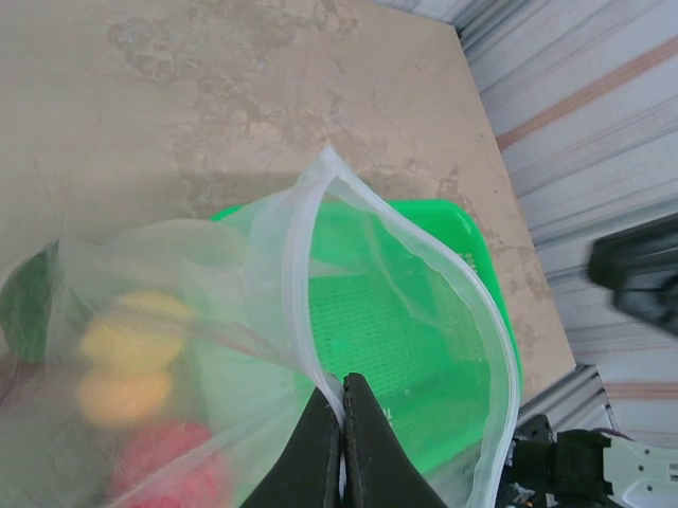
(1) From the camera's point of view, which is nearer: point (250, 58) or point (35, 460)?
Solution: Point (35, 460)
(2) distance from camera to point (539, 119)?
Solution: 80 centimetres
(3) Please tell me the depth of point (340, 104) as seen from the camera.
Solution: 59 centimetres
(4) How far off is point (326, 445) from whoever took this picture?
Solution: 7 centimetres
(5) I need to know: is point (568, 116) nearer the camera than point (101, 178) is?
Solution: Nope
